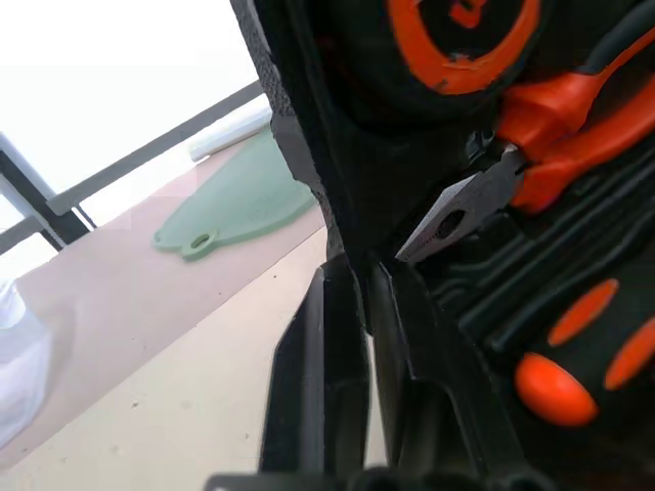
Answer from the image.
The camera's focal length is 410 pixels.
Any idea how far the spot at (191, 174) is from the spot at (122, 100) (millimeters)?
289 millimeters
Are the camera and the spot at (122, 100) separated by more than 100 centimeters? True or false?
false
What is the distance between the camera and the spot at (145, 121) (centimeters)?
73.8 centimeters
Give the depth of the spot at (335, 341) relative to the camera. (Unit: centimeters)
6.8 centimeters
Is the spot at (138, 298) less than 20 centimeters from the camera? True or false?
false
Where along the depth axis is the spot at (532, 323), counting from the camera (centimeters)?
12.6 centimeters
